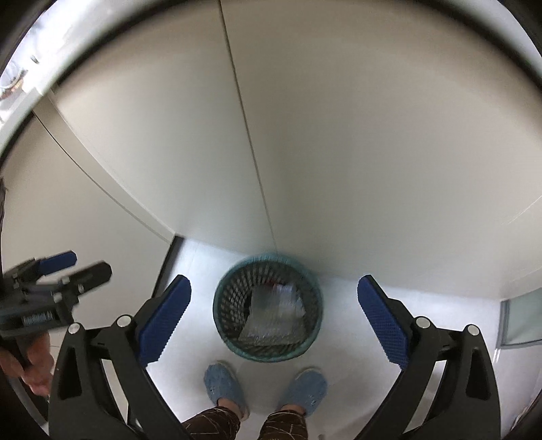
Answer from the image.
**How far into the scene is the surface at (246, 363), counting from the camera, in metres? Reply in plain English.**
Measured from the camera, the surface at (246, 363) is 0.633 metres away.

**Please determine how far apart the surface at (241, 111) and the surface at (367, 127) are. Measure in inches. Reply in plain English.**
As the crow flies, the surface at (241, 111) to the surface at (367, 127) is 4.6 inches.

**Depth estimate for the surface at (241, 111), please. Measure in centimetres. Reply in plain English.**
The range from the camera to the surface at (241, 111) is 18.0 centimetres.

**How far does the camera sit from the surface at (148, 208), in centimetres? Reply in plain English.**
The surface at (148, 208) is at a depth of 56.1 centimetres.

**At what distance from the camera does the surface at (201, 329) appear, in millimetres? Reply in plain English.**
The estimated depth of the surface at (201, 329) from the camera is 699 millimetres.

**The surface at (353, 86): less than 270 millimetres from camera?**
Yes

